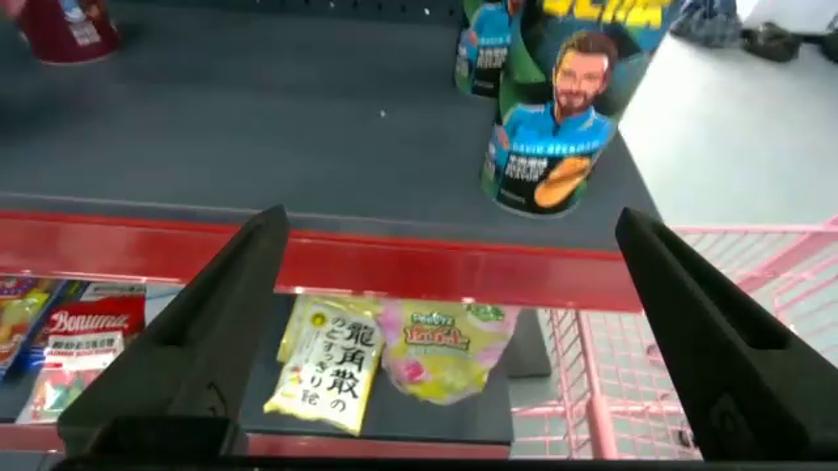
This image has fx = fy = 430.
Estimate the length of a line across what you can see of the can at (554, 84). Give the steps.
Physical size ≈ 6.2 cm
Edges: (507, 60), (618, 117)
Size in pixels = √((618 − 507)² + (117 − 60)²) = 125 px
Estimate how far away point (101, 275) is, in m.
0.25
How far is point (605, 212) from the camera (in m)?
0.27
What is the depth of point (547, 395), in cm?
107.7
